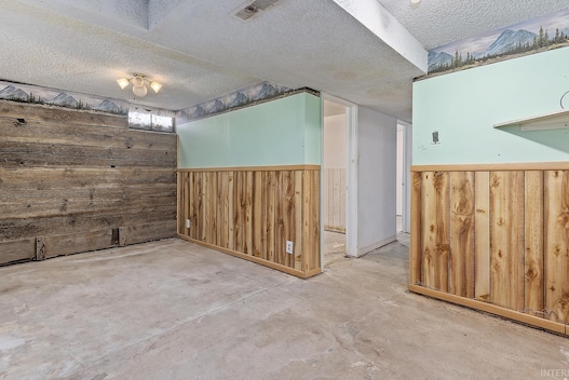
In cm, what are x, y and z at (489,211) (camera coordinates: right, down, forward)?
(160, 16, 227)

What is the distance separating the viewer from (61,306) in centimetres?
231

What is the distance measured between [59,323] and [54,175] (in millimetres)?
2452

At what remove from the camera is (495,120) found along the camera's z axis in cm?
222

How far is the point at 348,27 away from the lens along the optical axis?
1794mm

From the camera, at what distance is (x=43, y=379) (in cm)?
149

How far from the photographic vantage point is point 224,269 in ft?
10.7

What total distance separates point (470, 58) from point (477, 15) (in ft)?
1.26

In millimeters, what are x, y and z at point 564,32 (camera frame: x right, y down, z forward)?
(1914, -1083, 1953)

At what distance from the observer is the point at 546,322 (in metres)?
2.06

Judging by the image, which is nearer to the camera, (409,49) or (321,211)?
(409,49)

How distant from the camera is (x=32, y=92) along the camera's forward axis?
11.3ft

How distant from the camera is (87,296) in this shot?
2.50m

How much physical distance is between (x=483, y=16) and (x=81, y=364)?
3.49 metres

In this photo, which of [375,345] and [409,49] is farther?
[409,49]

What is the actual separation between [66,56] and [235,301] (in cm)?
286

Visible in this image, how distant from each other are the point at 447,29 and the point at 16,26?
11.1 ft

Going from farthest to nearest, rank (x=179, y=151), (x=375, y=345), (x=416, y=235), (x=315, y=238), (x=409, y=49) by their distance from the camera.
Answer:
1. (x=179, y=151)
2. (x=315, y=238)
3. (x=416, y=235)
4. (x=409, y=49)
5. (x=375, y=345)

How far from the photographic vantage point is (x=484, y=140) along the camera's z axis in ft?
7.50

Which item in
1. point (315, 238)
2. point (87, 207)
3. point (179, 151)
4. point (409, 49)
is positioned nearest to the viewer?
point (409, 49)

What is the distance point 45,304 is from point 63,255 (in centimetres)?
173

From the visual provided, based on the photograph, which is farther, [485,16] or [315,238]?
[315,238]

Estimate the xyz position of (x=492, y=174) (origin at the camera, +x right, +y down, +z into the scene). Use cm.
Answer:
(162, -13, 225)
